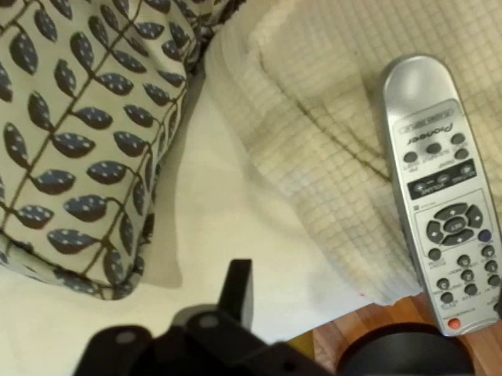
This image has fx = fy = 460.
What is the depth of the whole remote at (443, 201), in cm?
25.9
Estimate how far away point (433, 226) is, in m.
0.248
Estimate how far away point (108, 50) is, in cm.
25.1
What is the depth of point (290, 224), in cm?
27.3
